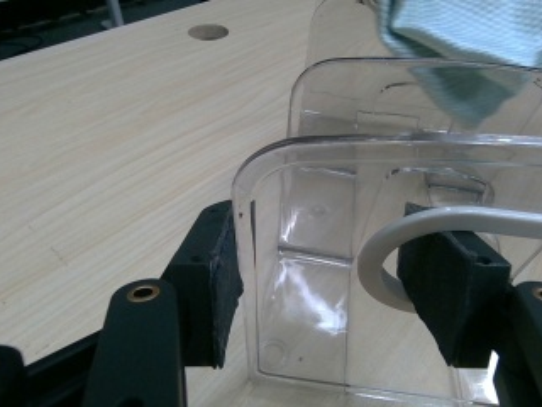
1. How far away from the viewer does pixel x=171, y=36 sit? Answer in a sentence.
It's about 0.446 meters away.
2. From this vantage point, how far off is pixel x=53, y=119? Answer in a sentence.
I'd say 0.323 meters.
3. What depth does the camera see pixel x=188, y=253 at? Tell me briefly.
Somewhere near 0.077 meters.
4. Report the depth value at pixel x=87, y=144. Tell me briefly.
0.300 meters, roughly.
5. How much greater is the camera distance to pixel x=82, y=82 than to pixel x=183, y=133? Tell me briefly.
0.052 meters more distance.
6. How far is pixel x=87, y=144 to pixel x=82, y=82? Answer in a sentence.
I get 0.104 meters.
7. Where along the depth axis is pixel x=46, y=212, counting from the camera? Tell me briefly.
0.250 meters from the camera.
